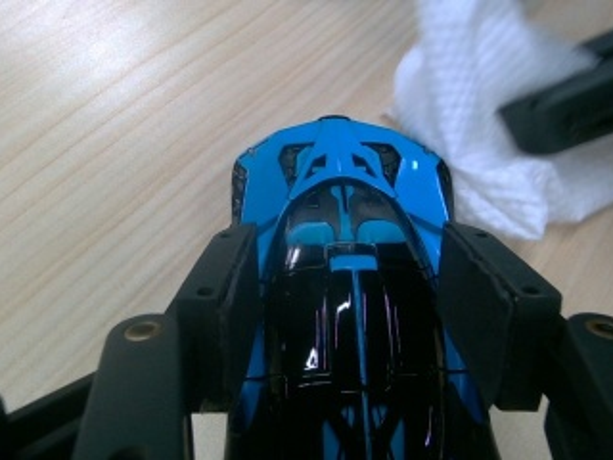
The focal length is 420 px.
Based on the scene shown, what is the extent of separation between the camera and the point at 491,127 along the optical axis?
0.445 feet

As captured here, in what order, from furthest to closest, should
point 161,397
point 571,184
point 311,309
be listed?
point 571,184 → point 311,309 → point 161,397

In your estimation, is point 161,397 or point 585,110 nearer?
point 161,397

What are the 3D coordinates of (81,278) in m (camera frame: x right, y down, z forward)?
(-0.074, 0.016, 0.137)

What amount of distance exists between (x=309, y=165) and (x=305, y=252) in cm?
3.2

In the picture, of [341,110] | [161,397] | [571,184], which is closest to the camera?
[161,397]

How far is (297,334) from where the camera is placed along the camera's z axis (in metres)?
0.097

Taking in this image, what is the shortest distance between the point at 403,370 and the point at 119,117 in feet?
0.469

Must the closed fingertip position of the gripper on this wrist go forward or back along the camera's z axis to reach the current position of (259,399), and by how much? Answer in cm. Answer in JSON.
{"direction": "back", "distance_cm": 1.8}

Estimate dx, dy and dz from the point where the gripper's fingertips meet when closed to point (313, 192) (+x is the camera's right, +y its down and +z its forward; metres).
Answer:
(-0.009, -0.019, 0.011)

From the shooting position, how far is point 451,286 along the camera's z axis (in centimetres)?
8.7

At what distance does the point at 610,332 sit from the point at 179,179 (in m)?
0.135

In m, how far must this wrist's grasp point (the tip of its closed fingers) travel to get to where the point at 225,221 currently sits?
0.052

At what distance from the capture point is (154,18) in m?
0.191

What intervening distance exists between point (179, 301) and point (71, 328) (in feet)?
0.272

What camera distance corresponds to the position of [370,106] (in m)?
0.168

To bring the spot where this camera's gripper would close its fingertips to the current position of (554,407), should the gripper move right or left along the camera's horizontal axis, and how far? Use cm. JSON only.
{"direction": "right", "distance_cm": 2.7}

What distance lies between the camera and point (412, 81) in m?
0.143

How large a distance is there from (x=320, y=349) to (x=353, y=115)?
10.3 cm

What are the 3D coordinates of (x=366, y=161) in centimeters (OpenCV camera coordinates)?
(1.9, -2.1, 13.1)

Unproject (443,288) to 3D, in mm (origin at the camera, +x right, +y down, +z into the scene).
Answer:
(30, 13, 90)

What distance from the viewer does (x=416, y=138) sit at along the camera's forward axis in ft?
0.483

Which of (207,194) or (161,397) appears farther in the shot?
(207,194)

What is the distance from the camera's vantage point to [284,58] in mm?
180

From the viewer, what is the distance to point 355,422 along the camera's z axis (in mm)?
89

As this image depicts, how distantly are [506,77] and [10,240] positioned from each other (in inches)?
6.81

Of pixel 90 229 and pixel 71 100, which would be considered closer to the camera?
pixel 90 229
